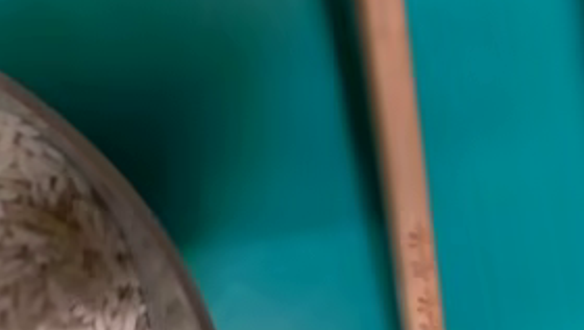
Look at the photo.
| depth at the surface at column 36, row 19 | 11.2 cm. |
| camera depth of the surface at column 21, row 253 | 10.7 cm. |
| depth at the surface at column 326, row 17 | 12.1 cm. |
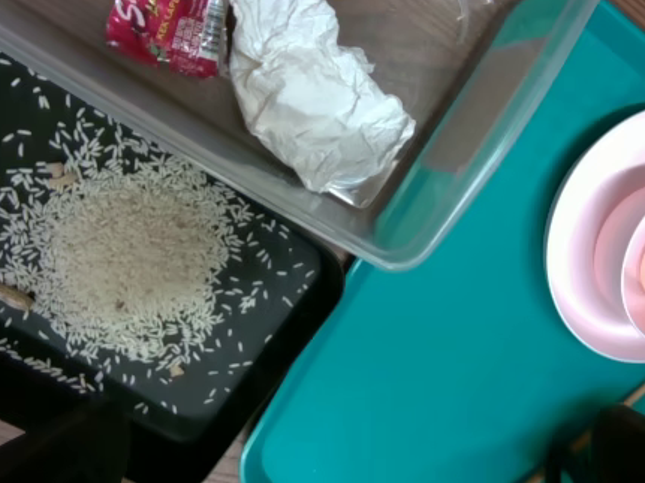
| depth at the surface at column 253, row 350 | 33.1 cm. |
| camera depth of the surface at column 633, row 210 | 30.6 cm. |
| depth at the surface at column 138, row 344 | 32.2 cm. |
